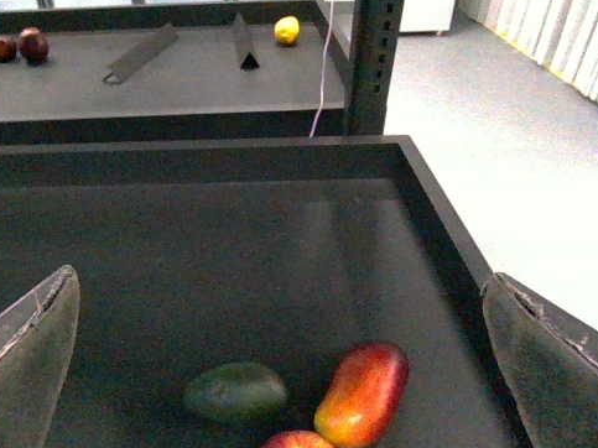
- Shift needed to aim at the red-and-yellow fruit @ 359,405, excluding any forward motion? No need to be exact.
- 10 cm to the right and 34 cm down
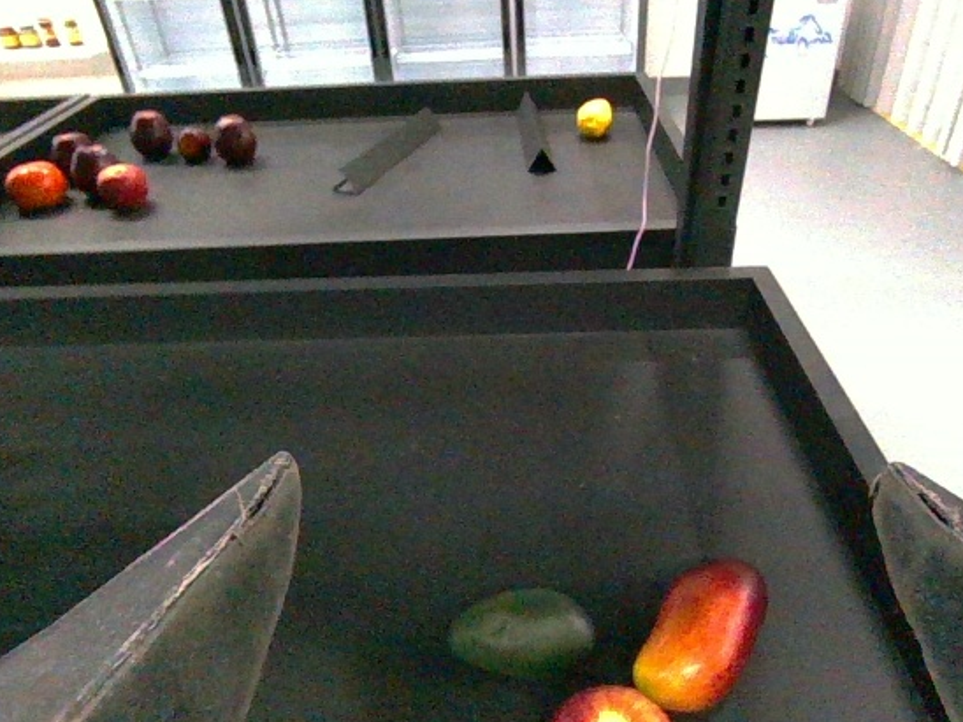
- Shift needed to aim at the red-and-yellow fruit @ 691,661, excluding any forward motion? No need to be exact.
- 10 cm to the right and 34 cm down
